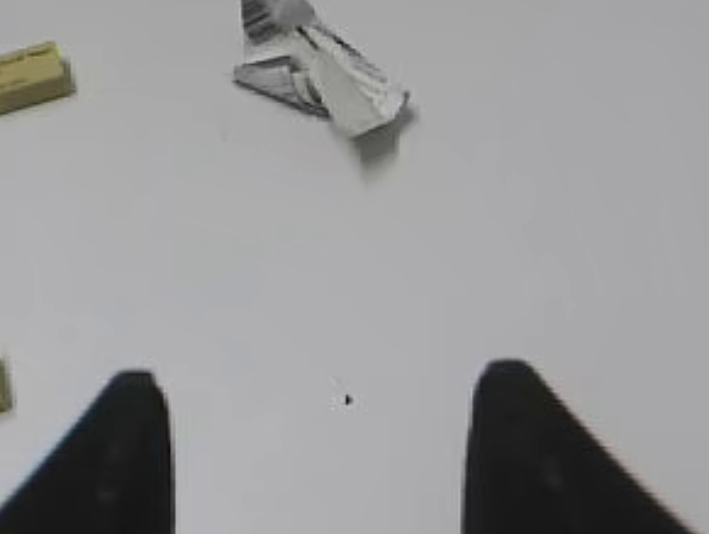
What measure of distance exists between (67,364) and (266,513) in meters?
0.084

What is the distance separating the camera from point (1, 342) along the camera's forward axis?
391 millimetres

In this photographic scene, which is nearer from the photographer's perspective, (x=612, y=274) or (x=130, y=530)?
(x=130, y=530)

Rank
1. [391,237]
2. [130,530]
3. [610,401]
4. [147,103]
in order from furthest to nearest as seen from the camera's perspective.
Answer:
[147,103], [391,237], [610,401], [130,530]

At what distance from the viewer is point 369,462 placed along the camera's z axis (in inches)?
14.18

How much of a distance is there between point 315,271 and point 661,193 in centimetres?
12.1

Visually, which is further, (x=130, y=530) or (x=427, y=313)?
(x=427, y=313)

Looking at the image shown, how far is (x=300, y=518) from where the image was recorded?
1.154 ft

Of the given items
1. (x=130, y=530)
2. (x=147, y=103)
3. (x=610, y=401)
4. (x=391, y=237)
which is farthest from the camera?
(x=147, y=103)

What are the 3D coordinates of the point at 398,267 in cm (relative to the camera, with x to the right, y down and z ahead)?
(1.5, 0.0, 39.8)

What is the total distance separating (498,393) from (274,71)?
35.0 cm

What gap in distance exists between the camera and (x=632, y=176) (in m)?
0.413

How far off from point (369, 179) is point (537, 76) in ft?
0.254

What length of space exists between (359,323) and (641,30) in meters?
0.165

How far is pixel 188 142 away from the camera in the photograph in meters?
0.434

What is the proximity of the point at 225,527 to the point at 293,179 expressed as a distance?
0.423 ft

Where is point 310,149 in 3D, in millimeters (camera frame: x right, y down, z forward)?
(-16, -42, 428)

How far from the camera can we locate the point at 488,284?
392 millimetres

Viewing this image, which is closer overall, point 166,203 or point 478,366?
point 478,366

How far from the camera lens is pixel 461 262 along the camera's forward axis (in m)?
0.397

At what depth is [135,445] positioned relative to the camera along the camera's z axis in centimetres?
10.0

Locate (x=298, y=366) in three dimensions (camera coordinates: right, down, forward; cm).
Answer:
(-1.8, 3.2, 37.9)

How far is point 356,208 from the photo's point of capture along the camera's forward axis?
1.352 feet
